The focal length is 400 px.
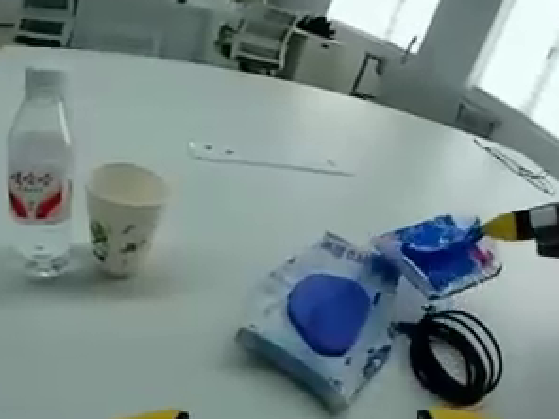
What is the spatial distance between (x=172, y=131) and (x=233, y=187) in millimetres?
179

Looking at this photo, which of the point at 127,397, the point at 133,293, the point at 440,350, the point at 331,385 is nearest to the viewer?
the point at 127,397

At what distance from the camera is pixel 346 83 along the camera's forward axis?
353.1 cm

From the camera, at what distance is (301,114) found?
926 millimetres

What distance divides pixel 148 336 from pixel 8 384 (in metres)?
0.118

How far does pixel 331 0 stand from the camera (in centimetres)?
436.0

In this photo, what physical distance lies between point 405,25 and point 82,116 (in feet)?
11.605

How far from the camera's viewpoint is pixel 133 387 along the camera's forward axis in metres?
0.245

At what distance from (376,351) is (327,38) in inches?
134.42

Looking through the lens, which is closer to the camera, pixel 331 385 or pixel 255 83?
pixel 331 385

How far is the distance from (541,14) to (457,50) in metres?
0.772

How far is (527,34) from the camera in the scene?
228.0cm

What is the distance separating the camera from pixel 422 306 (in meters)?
0.425

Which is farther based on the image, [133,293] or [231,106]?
[231,106]

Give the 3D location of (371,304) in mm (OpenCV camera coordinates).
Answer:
(93, 96, 390)

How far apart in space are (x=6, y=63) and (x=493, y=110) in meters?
2.855

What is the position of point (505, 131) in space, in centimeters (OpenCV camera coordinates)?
(157.1, -58.0, 245.4)

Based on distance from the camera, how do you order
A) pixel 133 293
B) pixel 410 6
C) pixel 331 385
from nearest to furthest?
1. pixel 331 385
2. pixel 133 293
3. pixel 410 6

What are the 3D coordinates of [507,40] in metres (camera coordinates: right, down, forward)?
(1.663, -1.302, 2.441)

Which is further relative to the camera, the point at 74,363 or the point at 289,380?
the point at 289,380

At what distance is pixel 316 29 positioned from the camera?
3.447 meters

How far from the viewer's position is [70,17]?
7.196ft

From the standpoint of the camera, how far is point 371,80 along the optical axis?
329.1 cm
